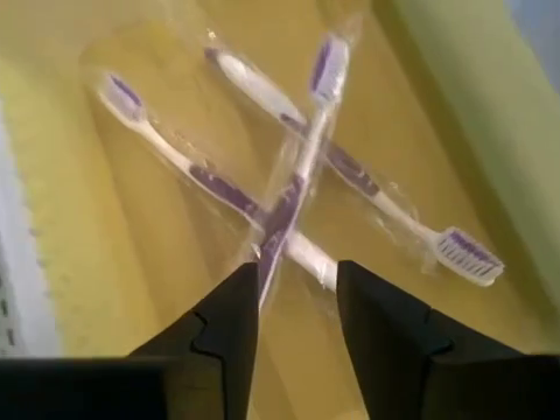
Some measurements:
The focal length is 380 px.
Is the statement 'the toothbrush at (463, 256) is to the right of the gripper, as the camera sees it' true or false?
true
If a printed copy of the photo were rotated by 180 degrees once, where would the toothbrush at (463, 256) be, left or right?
left
